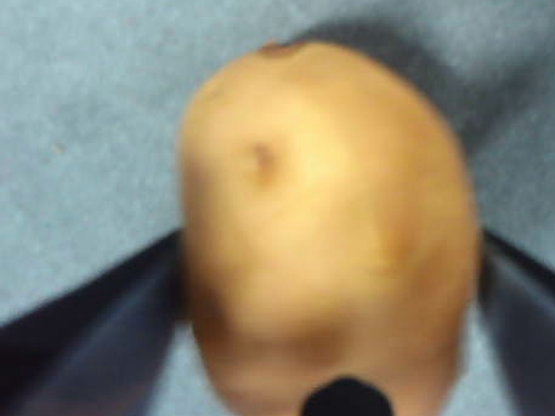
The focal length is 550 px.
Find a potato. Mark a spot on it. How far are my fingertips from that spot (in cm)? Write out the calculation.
Where the fingertips would meet: at (339, 237), depth ≈ 13.4 cm
Potato: at (332, 235), depth ≈ 9.3 cm
Ahead = object depth - fingertip depth = 9.3 - 13.4 = -4.1 cm
Right of the fingertips ≈ -0.1 cm
Down from the fingertips ≈ -0.8 cm
Total distance = √(ahead² + right² + down²) = √((-4.1)² + (-0.1)² + (-0.8)²) = 4.2 cm
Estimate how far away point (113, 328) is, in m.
0.090
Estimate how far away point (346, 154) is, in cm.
9.5
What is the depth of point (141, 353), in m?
0.101
